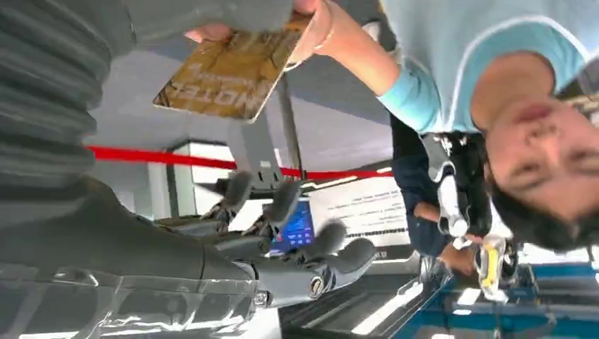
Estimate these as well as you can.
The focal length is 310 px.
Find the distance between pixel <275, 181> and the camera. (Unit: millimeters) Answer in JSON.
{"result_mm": 1428}
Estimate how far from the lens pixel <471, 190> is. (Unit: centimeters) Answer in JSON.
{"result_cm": 154.3}
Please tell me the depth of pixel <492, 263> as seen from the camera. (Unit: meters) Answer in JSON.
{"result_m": 1.435}
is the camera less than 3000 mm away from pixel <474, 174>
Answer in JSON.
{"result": true}
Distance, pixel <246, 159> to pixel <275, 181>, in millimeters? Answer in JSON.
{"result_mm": 166}
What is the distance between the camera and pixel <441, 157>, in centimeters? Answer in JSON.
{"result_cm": 157.3}
